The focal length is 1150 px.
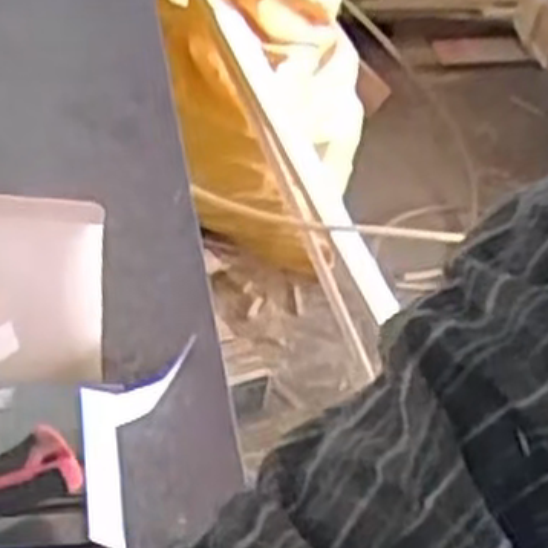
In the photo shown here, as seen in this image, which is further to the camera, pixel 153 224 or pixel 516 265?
pixel 153 224

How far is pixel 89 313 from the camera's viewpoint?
0.77 metres

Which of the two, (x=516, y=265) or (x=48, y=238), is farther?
(x=48, y=238)

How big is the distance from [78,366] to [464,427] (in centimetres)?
41.4

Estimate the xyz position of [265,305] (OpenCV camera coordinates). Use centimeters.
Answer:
(-1.5, 5.2, 194.9)

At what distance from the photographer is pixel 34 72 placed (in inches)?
39.57

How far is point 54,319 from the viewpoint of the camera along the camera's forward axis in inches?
29.87

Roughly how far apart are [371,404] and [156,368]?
39.4 centimetres

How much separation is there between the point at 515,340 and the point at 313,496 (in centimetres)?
8.2

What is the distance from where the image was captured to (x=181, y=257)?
2.893 feet

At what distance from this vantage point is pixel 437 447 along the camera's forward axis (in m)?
0.36

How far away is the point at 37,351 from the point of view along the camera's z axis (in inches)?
29.03

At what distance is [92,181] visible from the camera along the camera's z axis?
0.92 meters

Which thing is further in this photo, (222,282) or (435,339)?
(222,282)

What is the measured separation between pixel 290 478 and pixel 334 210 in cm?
154.7

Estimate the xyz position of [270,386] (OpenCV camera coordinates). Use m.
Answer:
(-0.007, 0.171, 1.770)

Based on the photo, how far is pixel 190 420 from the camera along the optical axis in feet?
2.44

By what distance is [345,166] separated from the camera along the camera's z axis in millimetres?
1927

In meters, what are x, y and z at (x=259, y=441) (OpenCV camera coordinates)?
(-0.022, 0.240, 1.671)

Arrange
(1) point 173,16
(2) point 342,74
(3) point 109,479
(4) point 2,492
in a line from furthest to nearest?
(2) point 342,74
(1) point 173,16
(3) point 109,479
(4) point 2,492

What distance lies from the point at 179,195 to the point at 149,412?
0.794 feet

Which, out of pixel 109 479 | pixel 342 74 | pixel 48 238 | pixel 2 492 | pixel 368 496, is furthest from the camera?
pixel 342 74

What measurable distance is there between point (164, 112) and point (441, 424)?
68.4 centimetres
